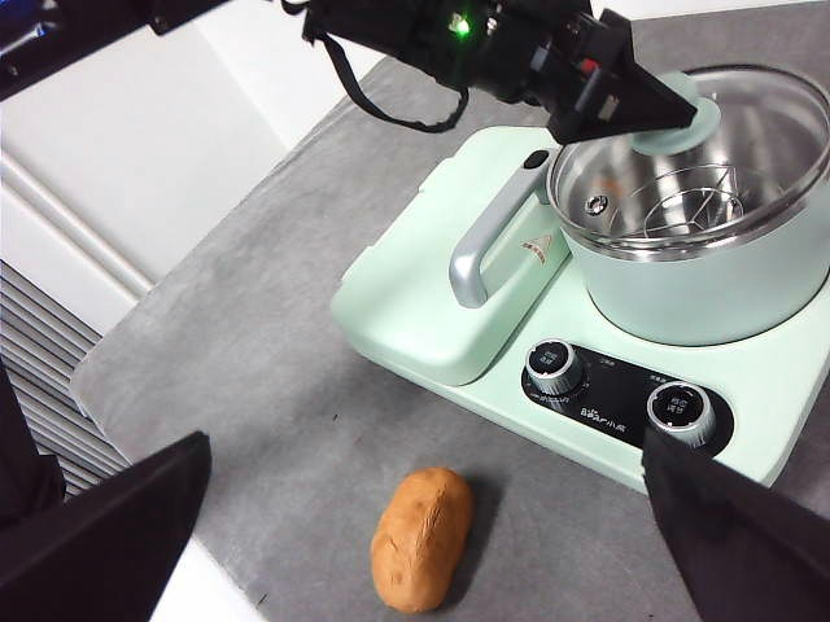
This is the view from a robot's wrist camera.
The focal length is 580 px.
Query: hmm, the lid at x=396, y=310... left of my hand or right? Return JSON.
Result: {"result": "left"}
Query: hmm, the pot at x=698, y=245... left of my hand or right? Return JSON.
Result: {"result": "right"}
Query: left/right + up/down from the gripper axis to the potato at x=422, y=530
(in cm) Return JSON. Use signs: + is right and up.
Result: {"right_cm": -0.3, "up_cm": -19.6}
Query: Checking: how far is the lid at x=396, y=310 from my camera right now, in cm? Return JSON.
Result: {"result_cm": 46.3}
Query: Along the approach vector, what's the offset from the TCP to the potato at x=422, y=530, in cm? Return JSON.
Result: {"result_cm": 19.4}
